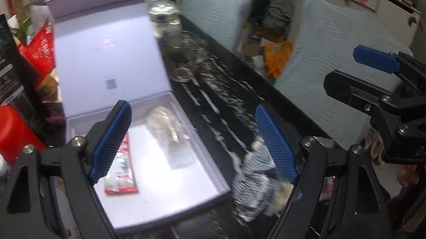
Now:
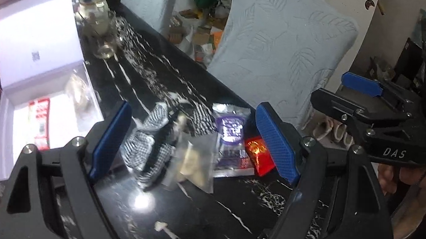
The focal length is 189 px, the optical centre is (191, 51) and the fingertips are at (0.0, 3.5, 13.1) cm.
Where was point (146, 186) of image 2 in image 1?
[252, 219]
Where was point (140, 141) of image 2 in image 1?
[252, 180]
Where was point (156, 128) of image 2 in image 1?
[268, 167]
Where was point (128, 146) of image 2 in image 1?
[239, 185]
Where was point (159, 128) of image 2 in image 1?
[270, 167]
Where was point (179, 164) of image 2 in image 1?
[281, 196]
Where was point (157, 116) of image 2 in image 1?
[265, 155]
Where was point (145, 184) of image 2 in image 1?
[252, 218]
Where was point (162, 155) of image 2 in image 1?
[269, 191]
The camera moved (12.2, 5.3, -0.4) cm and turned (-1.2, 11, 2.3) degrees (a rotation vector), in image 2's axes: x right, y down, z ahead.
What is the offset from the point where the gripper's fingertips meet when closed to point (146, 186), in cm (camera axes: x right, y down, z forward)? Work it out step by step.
Match in image 1: (252, 219)
Lens distortion: too large to triangulate
Estimated depth ≈ 20.8 cm
Right of the camera ≈ -6.2 cm
Down from the camera ≈ 18.8 cm
From the fingertips = (right, down, depth) − fingertips = (-6.2, 18.8, 20.8) − (0.0, 3.5, 13.1) = (-6.2, 15.3, 7.7) cm
Between the fingers? no
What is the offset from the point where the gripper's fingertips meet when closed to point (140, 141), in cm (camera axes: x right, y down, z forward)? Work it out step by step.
Match in image 1: (252, 180)
Lens distortion: too large to triangulate
Estimated depth ≈ 23.5 cm
Right of the camera ≈ -7.1 cm
Down from the camera ≈ 12.5 cm
From the fingertips = (right, down, depth) − fingertips = (-7.1, 12.5, 23.5) − (0.0, 3.5, 13.1) = (-7.1, 9.0, 10.4) cm
Between the fingers? no
